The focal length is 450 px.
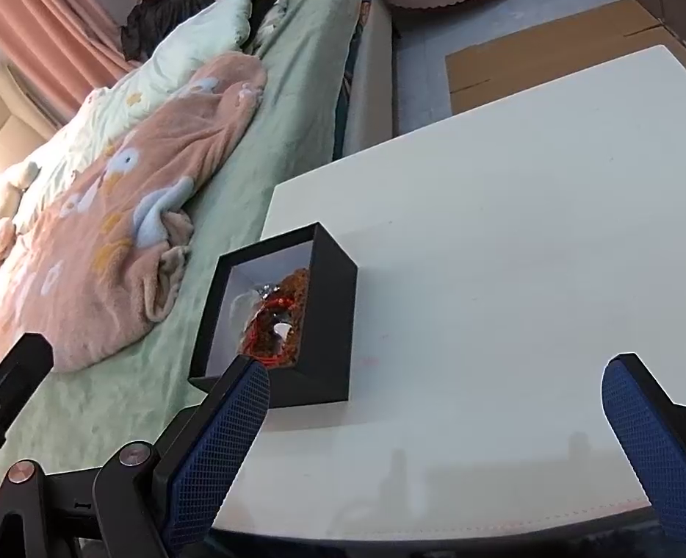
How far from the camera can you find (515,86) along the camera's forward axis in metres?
1.082

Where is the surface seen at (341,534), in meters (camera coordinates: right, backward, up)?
(-0.008, -0.248, -0.156)

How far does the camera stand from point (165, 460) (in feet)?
0.258

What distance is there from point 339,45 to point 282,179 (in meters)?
0.514

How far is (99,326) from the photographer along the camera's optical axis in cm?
49.4

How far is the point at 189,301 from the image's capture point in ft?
1.584

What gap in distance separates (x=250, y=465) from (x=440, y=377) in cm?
15.8

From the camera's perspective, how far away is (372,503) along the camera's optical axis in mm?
250

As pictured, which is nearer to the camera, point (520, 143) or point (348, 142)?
point (520, 143)

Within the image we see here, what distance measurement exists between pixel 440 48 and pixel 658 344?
1.470 metres

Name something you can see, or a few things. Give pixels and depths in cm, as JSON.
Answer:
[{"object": "box", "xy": [327, 318], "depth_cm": 30.8}, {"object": "jewelry", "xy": [279, 318], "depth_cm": 34.7}]

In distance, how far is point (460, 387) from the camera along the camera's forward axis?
26.2cm

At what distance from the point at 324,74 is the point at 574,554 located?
88.5 centimetres

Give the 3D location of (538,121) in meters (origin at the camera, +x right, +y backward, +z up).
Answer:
(0.165, -0.345, 0.135)

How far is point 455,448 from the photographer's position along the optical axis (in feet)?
0.793

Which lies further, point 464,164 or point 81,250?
point 81,250

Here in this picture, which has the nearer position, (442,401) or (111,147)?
(442,401)

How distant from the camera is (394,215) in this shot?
380 millimetres
